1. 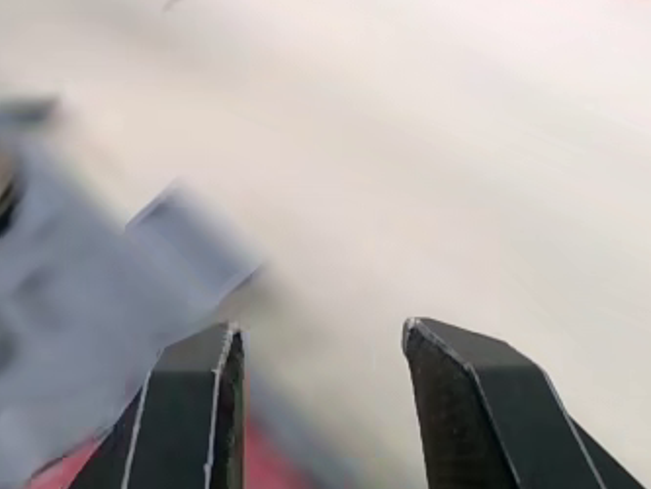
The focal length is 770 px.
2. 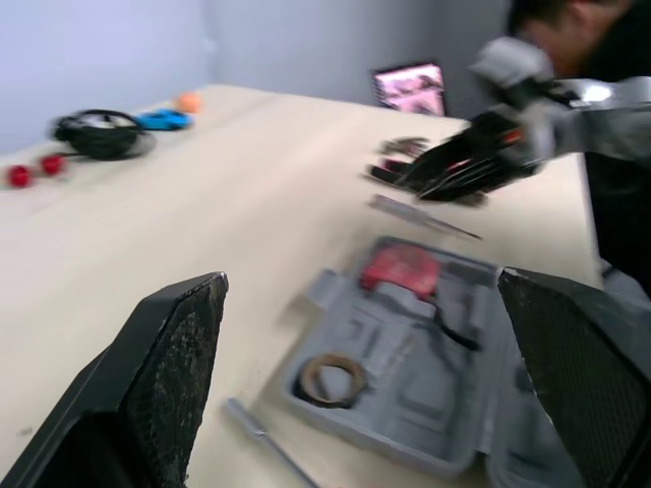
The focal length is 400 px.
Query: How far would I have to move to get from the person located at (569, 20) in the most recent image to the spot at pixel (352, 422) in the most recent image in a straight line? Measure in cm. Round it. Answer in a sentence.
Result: As the crow flies, the person located at (569, 20) in the most recent image to the spot at pixel (352, 422) in the most recent image is 94 centimeters.
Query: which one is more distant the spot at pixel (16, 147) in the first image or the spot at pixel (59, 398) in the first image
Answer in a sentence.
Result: Of the spot at pixel (16, 147) in the first image and the spot at pixel (59, 398) in the first image, the one farther from the camera is the spot at pixel (16, 147) in the first image.
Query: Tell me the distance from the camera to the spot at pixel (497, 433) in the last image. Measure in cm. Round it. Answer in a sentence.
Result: The distance from the camera to the spot at pixel (497, 433) in the last image is 23 centimeters.
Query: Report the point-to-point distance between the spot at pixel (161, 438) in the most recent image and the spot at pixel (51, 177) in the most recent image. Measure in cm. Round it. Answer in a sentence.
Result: Between the spot at pixel (161, 438) in the most recent image and the spot at pixel (51, 177) in the most recent image, the distance is 58 centimeters.
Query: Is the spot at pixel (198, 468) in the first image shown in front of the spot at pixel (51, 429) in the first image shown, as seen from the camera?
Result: Yep.
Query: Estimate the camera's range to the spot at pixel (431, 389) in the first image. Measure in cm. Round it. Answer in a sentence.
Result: The spot at pixel (431, 389) in the first image is at a depth of 9 centimeters.
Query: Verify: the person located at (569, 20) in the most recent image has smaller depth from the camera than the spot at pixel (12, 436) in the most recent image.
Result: Nope.
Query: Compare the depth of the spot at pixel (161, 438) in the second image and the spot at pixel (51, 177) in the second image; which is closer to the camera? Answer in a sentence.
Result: Of the spot at pixel (161, 438) in the second image and the spot at pixel (51, 177) in the second image, the lower depth value goes to the spot at pixel (161, 438) in the second image.
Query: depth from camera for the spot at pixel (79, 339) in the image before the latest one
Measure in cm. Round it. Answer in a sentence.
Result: Looking through the camera, the spot at pixel (79, 339) in the image before the latest one is about 19 centimeters away.
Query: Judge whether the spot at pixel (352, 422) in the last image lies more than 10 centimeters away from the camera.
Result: Yep.
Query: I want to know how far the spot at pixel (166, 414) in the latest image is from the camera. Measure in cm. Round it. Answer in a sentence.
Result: The spot at pixel (166, 414) in the latest image has a depth from the camera of 6 centimeters.
